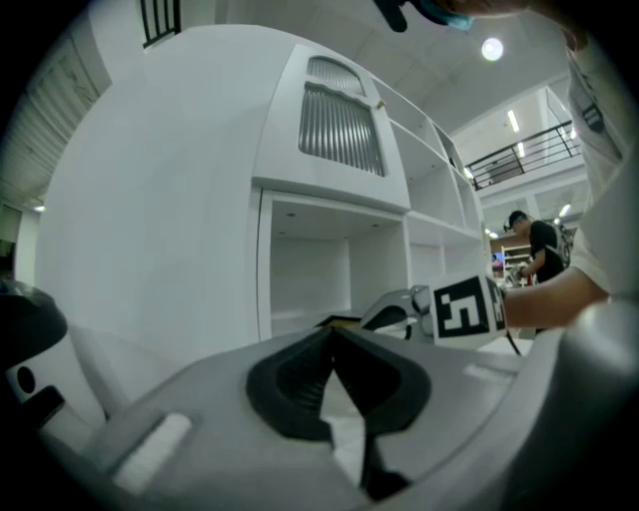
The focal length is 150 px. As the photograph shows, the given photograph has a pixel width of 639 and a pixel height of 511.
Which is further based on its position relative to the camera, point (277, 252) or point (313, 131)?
point (277, 252)

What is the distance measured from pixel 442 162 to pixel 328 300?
2.600ft

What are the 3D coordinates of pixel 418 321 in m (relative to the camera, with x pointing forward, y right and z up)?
(0.165, 0.119, -0.086)

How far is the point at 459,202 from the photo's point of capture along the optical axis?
0.528 metres

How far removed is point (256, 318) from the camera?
6.90 inches

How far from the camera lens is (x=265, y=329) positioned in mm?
177

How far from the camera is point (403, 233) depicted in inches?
12.24

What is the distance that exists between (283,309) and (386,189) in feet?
1.331

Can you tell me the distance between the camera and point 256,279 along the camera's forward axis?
182 millimetres

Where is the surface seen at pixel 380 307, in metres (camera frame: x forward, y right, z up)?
(0.217, 0.086, -0.082)

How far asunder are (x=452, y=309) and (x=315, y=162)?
268mm

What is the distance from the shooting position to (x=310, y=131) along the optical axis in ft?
0.756

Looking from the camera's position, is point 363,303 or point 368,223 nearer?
point 368,223

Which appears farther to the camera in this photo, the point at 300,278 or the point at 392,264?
the point at 300,278

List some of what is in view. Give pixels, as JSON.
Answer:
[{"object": "person", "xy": [539, 251]}]

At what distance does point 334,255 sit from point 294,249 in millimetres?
136

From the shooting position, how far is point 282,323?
396 millimetres

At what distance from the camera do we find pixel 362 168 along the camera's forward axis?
0.874 ft
